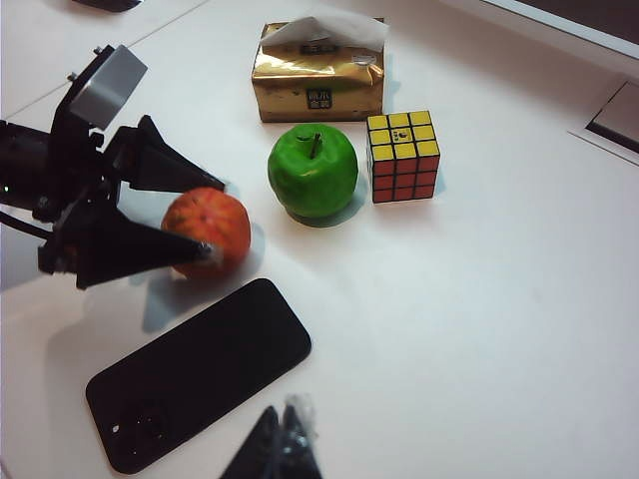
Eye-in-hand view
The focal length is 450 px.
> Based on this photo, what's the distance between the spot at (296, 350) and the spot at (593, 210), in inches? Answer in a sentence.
In the real scene, the spot at (296, 350) and the spot at (593, 210) are separated by 11.5 inches, point to point.
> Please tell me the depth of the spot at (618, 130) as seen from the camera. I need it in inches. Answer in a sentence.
The z-distance from the camera to the spot at (618, 130) is 18.0 inches.
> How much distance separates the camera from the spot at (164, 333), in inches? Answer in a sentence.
The picture puts the spot at (164, 333) at a depth of 14.5 inches.
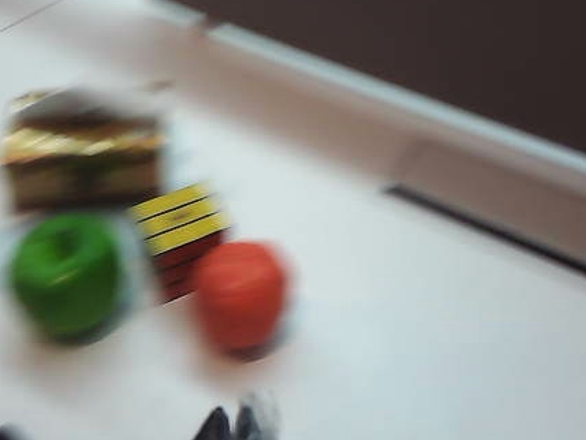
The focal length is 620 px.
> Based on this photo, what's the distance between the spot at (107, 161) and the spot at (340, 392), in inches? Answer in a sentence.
In the real scene, the spot at (107, 161) and the spot at (340, 392) are separated by 10.6 inches, point to point.
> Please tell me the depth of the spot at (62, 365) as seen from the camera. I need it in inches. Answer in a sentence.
The z-distance from the camera to the spot at (62, 365) is 17.8 inches.
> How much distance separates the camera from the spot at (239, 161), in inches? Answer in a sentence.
The picture puts the spot at (239, 161) at a depth of 23.8 inches.
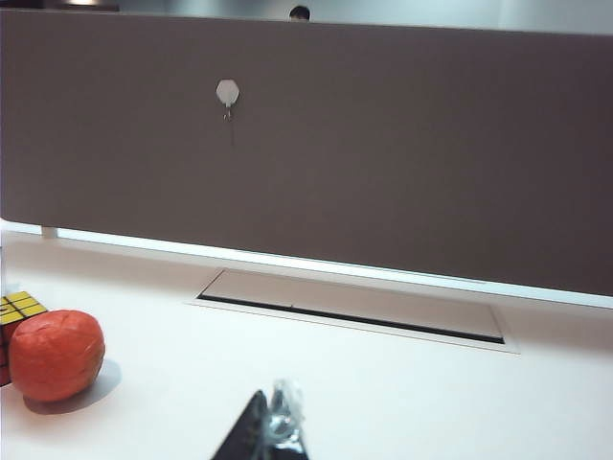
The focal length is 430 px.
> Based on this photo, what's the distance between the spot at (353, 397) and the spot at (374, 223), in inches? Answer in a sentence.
In the real scene, the spot at (353, 397) and the spot at (374, 223) are separated by 10.7 inches, point to point.
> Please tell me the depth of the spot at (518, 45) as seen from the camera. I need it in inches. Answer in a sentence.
The z-distance from the camera to the spot at (518, 45) is 20.2 inches.
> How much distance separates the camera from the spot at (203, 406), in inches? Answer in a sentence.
The picture puts the spot at (203, 406) at a depth of 14.6 inches.
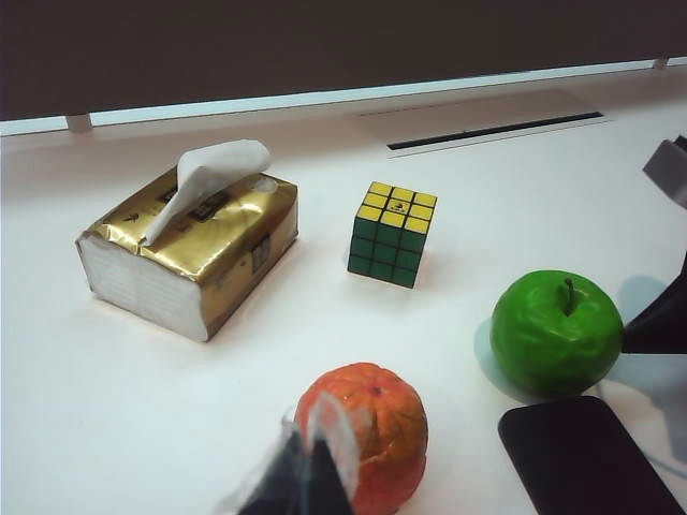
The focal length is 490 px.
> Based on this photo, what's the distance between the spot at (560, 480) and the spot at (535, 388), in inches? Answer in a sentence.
In the real scene, the spot at (560, 480) and the spot at (535, 388) are separated by 2.2 inches, point to point.
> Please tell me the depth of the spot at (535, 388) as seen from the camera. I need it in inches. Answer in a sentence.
The z-distance from the camera to the spot at (535, 388) is 12.5 inches.
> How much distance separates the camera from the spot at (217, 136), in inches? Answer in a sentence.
The picture puts the spot at (217, 136) at a depth of 21.9 inches.
